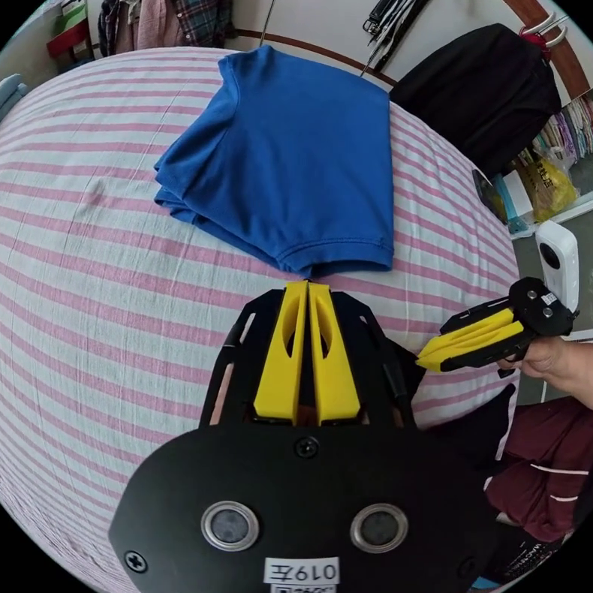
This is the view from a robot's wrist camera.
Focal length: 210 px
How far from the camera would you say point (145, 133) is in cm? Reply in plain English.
It's about 19.5 cm away.
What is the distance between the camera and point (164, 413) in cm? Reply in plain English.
Point (164, 413) sits about 17.5 cm away.
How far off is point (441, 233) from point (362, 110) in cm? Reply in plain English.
I get 25.0 cm.
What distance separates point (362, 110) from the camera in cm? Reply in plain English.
That's 25.9 cm.
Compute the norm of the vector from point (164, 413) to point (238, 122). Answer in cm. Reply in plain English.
Just about 33.3 cm.
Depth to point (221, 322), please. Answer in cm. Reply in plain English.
20.5 cm.
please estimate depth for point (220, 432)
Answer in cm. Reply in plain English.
Its depth is about 5.2 cm.
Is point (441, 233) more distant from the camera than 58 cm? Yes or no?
No.
